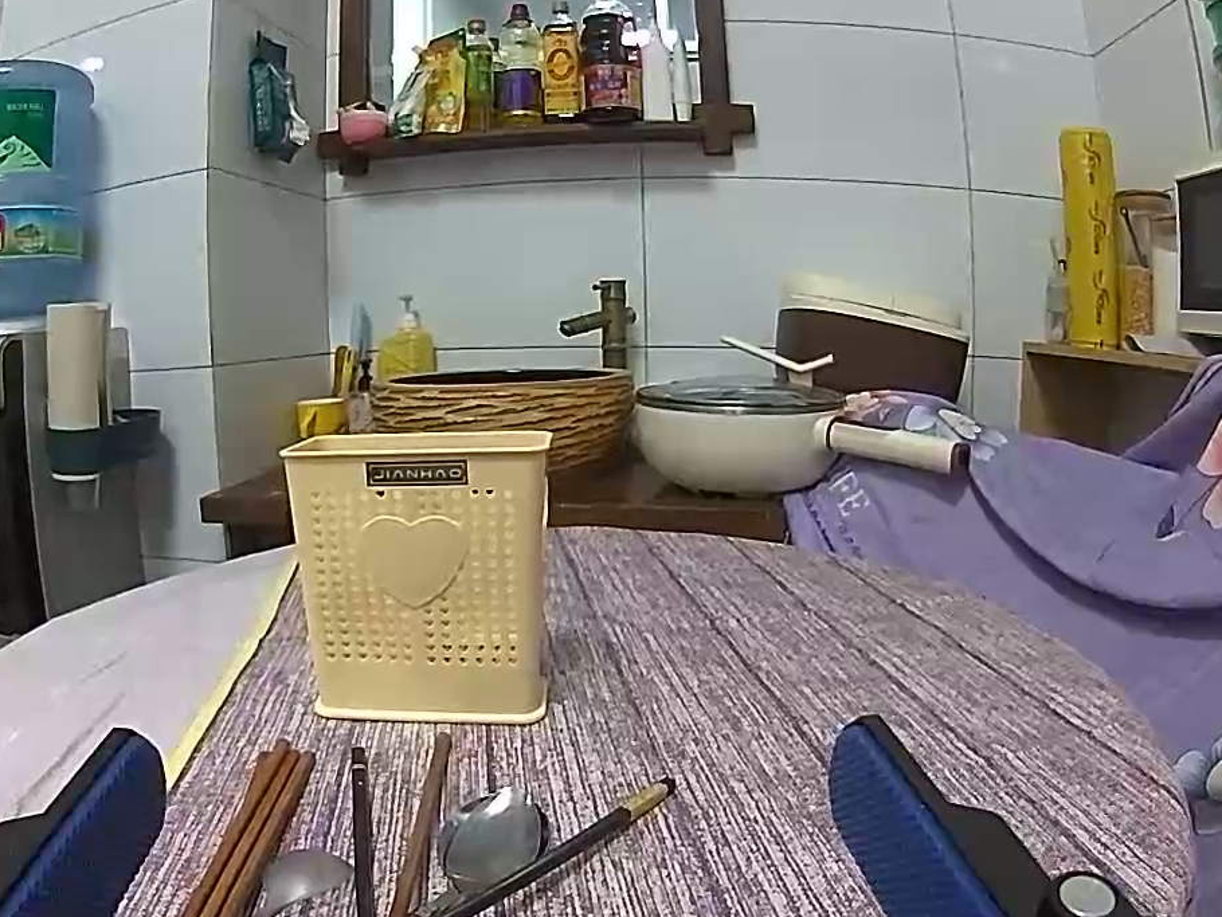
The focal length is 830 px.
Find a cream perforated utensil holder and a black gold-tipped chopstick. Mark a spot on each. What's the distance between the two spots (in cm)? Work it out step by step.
Cream perforated utensil holder: at (416, 529), depth ≈ 43.1 cm
Black gold-tipped chopstick: at (639, 803), depth ≈ 34.7 cm
Offset across the image ≈ 16.0 cm
Depth offset = 43.1 − 34.7 = 8.4 cm
Distance = √(offset across the image² + depth offset²) = √(16.0² + 8.4²) = 18.1 cm
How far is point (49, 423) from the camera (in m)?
0.994
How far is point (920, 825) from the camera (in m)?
0.081
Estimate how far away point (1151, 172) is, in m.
0.971
